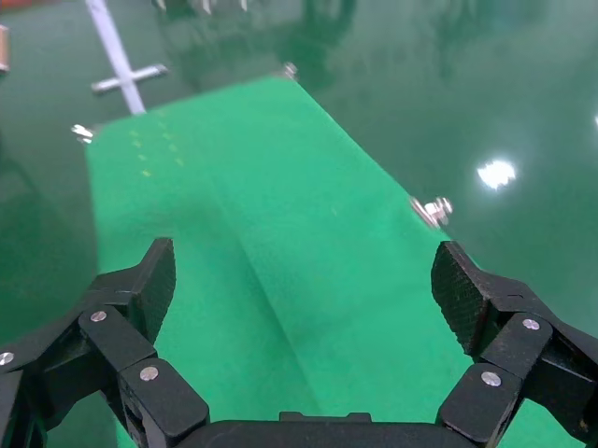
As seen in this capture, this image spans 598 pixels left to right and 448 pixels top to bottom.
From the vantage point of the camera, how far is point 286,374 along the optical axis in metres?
0.605

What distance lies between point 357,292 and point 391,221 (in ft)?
0.558

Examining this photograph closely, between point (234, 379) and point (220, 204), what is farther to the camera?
point (220, 204)

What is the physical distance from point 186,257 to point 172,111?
58.6cm

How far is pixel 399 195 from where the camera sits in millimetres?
822

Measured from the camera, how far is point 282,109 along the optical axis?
1.101 m

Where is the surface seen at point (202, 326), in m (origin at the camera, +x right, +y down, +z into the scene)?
(-0.163, 0.172, 0.678)

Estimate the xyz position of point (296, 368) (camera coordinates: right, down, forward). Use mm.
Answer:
(-4, 217, 610)

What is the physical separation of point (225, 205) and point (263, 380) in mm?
401

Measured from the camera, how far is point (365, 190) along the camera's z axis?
0.846 metres

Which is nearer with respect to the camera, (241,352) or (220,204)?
(241,352)

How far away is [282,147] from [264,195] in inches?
6.60

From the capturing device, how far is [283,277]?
0.726 metres

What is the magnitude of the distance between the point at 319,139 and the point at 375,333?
523mm

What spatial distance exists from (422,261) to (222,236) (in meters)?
0.384

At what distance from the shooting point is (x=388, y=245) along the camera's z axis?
74.2 centimetres

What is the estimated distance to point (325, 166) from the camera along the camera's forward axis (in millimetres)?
918

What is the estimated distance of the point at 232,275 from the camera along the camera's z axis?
2.451 feet

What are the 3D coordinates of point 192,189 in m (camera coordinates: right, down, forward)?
(-0.247, -0.079, 0.931)

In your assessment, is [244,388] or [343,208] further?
[343,208]

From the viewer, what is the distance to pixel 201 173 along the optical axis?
0.969 metres
